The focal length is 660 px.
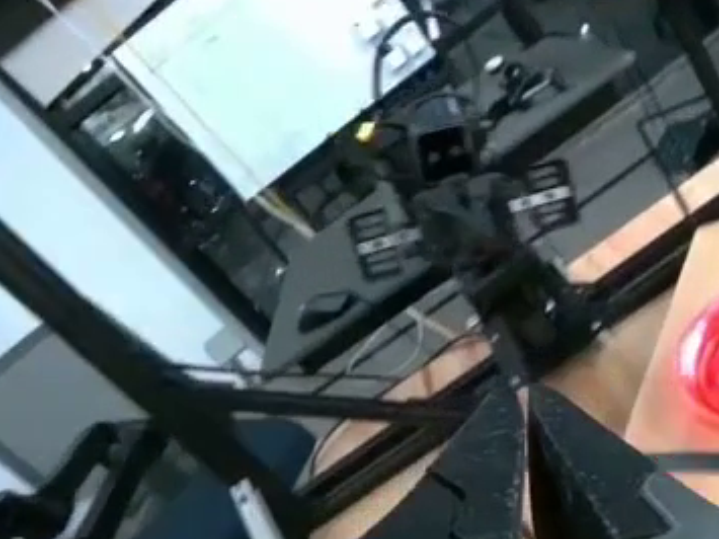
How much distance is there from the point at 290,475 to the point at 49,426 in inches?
48.63

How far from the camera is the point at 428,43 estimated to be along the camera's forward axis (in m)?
3.191

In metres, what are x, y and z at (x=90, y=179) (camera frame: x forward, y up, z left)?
(3.586, 0.450, 1.339)

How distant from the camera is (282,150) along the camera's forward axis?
11.066 feet

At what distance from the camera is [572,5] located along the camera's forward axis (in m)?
3.503

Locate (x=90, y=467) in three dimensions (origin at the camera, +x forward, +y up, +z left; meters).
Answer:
(0.939, -0.270, 0.360)

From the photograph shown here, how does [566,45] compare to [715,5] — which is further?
[715,5]

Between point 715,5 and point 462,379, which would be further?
point 715,5

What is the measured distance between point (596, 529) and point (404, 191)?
53.1cm

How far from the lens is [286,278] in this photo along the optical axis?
1.474m

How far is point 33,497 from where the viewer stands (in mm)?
842

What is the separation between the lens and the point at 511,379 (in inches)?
27.87

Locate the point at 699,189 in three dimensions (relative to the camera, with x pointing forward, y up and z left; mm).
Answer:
(786, 103, -433)

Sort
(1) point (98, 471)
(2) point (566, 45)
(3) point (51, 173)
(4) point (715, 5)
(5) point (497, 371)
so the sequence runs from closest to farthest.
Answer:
(5) point (497, 371)
(1) point (98, 471)
(2) point (566, 45)
(4) point (715, 5)
(3) point (51, 173)

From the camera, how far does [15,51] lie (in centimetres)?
344.2

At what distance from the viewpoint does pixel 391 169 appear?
583 millimetres

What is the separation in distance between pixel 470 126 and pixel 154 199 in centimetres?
327.5

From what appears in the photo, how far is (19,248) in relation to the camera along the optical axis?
66.9 centimetres

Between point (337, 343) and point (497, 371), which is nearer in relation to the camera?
point (497, 371)

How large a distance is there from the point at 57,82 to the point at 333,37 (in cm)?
137.7

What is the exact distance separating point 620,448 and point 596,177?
10.859ft

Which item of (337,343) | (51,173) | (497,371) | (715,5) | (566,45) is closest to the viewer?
(497,371)

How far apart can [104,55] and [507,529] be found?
12.128 feet
